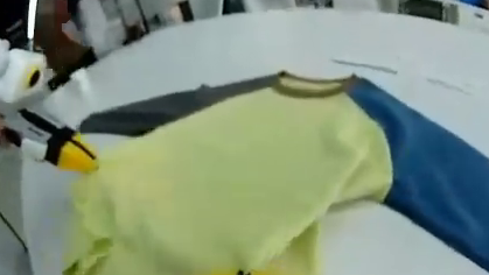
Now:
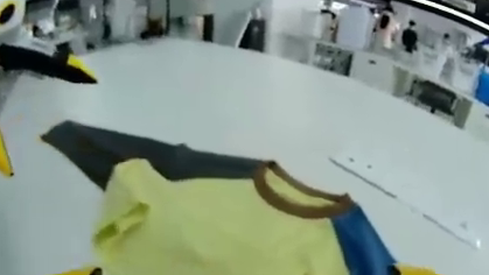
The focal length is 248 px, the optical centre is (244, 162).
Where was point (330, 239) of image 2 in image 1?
[350, 104]
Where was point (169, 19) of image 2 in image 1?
[146, 20]
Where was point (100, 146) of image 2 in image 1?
[130, 114]
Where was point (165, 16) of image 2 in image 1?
[140, 19]
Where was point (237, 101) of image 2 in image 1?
[237, 48]
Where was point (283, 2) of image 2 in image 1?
out of view
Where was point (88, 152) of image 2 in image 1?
[120, 121]
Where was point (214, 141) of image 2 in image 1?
[228, 76]
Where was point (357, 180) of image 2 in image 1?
[360, 68]
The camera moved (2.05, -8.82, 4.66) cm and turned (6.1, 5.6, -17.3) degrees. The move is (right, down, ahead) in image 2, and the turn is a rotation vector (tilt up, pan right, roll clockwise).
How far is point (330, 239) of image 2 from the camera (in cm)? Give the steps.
Match in image 1: (350, 104)
Lens distortion: too large to triangulate
Depth by eye ≈ 25.6 cm
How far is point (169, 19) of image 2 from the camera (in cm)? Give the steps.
Match in image 1: (146, 20)
Lens distortion: too large to triangulate
Depth by eye ≈ 619.1 cm
